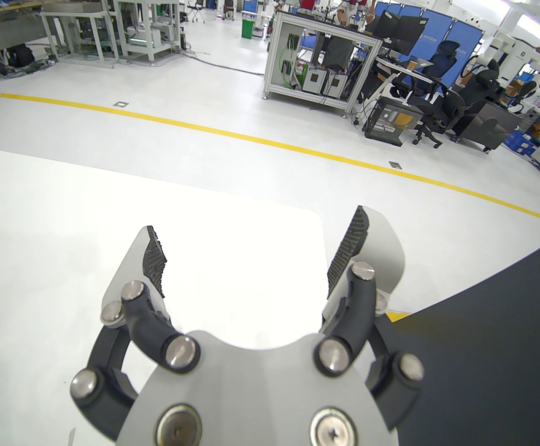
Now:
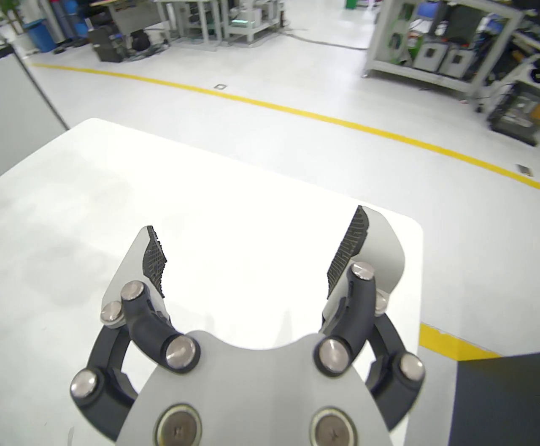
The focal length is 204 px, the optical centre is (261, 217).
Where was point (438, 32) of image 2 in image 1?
[319, 60]
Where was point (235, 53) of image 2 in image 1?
[135, 71]
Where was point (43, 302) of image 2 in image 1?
out of view
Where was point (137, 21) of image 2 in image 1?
[17, 35]
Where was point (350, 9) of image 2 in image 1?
[247, 38]
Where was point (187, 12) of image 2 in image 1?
[77, 27]
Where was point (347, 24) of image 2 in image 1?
[245, 51]
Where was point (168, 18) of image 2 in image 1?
[54, 33]
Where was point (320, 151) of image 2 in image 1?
[234, 164]
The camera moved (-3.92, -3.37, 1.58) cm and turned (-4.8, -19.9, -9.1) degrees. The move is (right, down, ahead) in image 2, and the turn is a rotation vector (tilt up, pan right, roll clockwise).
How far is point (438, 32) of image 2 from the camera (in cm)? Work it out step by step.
Same point in image 1: (319, 60)
Lens distortion: too large to triangulate
Depth ≈ 205.3 cm
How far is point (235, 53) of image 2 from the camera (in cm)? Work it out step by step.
Same point in image 1: (135, 71)
Lens distortion: too large to triangulate
Depth ≈ 291.1 cm
